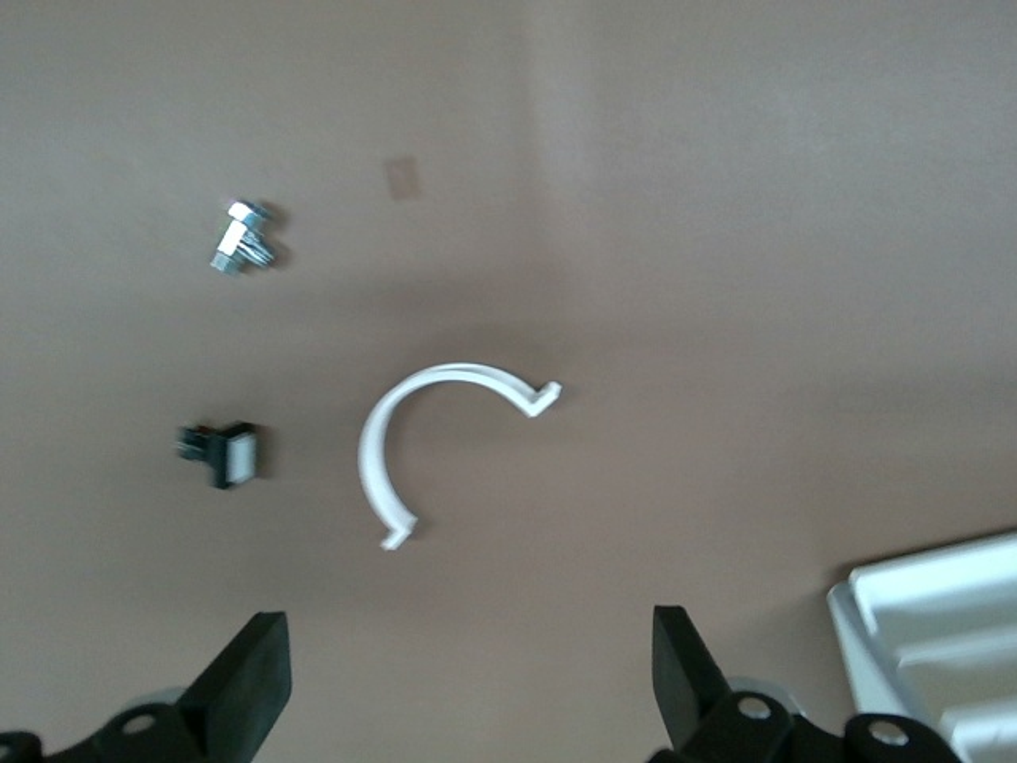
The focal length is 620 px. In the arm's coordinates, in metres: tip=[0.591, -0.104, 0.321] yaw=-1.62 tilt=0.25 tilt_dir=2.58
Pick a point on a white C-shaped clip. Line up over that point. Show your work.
White C-shaped clip: pixel (531, 401)
Where the gripper would land: (550, 345)
Offset right in the picture ≈ -0.013 m
Offset up in the picture ≈ -0.040 m
Picture right, in the arm's axes = (cos(yaw), sin(yaw)) = (cos(-1.62), sin(-1.62)) = (-0.049, -0.999)
Picture up, in the arm's axes = (-sin(yaw), cos(yaw)) = (0.999, -0.049)
Move = offset right × picture right + offset up × picture up = -0.013 × (-0.049, -0.999) + (-0.040) × (0.999, -0.049) = (-0.039, 0.015) m
Target = tip + move = (0.591, -0.104) + (-0.039, 0.015) = (0.552, -0.089) m
Distance to move = √((-0.039)² + 0.015²) = 0.042 m
Lined up before the move (within 0.02 m)? 0.042 ≥ 0.02, so no
